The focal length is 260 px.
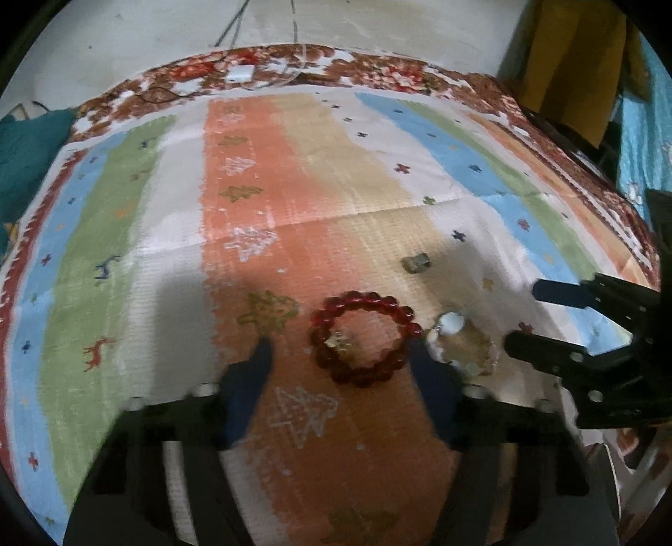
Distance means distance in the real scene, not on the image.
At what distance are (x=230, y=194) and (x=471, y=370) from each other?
0.261 metres

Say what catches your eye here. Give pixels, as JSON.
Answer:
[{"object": "red bead bracelet", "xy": [363, 338]}]

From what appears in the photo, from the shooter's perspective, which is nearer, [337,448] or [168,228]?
[337,448]

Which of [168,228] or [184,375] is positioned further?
[168,228]

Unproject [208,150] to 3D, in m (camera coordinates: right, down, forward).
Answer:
(-0.172, -0.166, 0.278)

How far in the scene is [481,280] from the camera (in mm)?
210

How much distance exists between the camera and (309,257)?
199mm

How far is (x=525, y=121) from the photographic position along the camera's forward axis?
714 millimetres

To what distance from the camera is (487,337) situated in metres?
0.177

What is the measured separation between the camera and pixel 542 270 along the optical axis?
23.3 cm

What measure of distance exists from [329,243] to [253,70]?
660mm

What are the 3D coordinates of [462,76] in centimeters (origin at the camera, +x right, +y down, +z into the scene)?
(50.1, -82.3, 72.9)

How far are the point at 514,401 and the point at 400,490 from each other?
0.356 feet

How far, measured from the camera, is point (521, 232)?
0.877 ft

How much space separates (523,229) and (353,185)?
229mm

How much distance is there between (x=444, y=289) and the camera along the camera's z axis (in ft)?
0.656

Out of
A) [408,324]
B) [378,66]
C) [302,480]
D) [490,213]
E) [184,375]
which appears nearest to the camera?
[302,480]

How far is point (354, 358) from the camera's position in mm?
157
